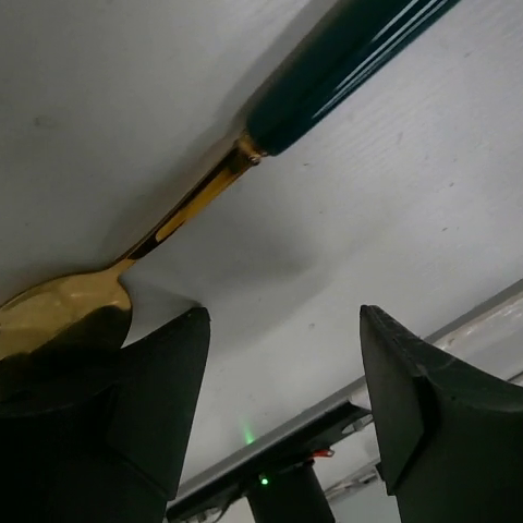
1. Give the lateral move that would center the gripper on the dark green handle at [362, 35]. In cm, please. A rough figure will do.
Right by 2 centimeters.
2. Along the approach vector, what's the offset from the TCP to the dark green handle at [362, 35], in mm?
5 millimeters.
